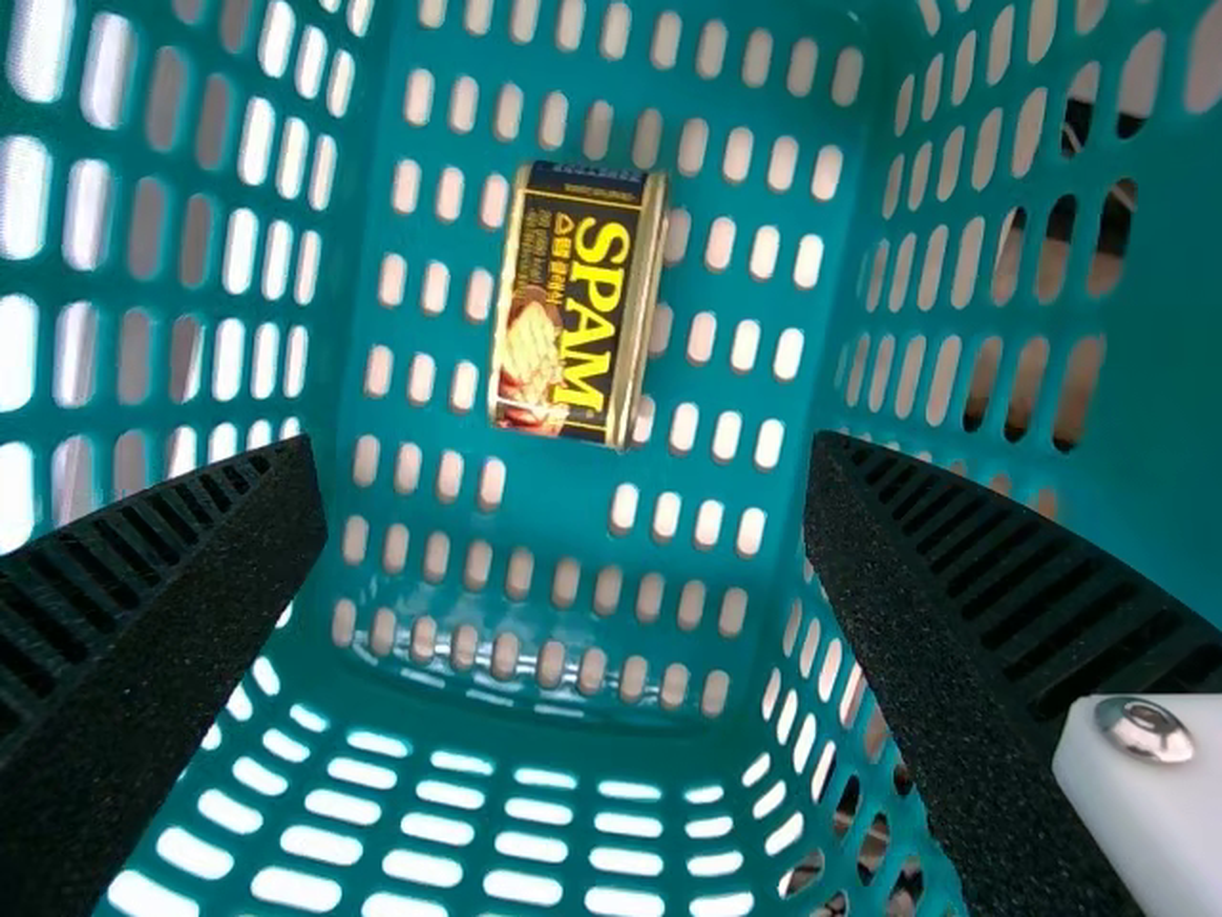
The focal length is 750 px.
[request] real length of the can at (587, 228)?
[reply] 0.091 m.
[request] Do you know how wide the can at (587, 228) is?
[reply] 0.052 m.
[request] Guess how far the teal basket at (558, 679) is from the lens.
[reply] 0.326 m.
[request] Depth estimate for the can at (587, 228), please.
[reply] 0.248 m.
